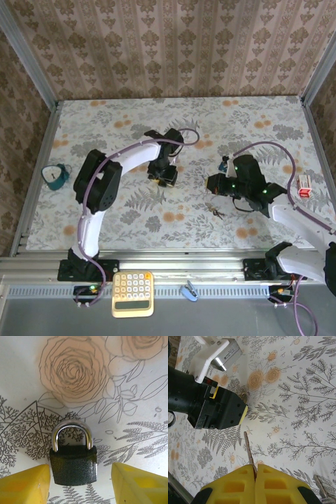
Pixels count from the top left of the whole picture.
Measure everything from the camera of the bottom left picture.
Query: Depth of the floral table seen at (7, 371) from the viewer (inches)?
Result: 2.9
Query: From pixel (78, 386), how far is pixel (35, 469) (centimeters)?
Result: 5.6
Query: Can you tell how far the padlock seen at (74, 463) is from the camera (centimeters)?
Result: 8.9
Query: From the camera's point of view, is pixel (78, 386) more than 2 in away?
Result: Yes.
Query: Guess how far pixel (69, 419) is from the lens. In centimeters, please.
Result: 8.8
